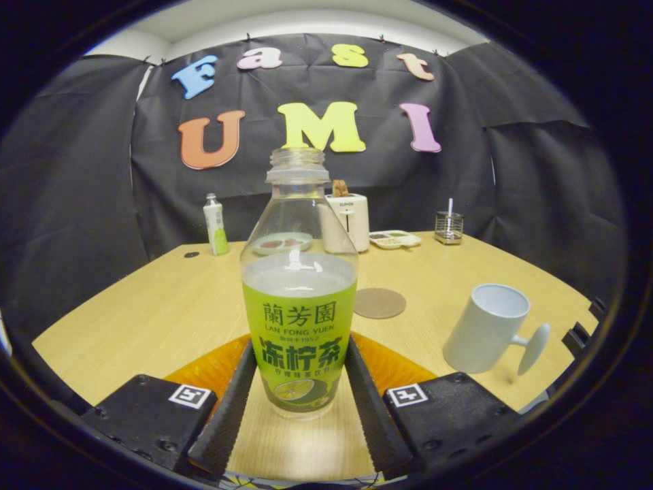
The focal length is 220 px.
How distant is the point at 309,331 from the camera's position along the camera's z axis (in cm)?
9.0

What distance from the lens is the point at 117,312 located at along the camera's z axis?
0.25m

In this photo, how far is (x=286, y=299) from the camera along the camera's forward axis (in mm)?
85

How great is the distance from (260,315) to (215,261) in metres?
0.57

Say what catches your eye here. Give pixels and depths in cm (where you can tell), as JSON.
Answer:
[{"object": "coaster", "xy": [379, 303], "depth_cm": 32.2}, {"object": "cup", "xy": [488, 329]}, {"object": "bottle", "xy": [299, 286], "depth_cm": 8.6}]

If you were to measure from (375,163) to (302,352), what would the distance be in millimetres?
877

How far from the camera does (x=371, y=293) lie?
0.36m

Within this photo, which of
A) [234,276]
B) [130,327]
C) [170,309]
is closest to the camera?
[130,327]

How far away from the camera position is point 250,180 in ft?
2.64

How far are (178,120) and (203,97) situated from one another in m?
0.18

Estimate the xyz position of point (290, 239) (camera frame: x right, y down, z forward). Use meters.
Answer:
(-0.015, -0.002, 0.092)

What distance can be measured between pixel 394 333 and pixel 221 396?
0.23 m

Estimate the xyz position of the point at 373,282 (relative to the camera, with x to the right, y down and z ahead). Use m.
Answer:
(0.090, 0.080, 0.399)

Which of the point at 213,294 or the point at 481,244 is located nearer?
the point at 213,294

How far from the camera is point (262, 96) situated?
0.72 metres

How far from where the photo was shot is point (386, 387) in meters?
0.07

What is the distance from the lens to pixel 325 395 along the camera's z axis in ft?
0.35

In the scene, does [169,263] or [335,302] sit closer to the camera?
[335,302]
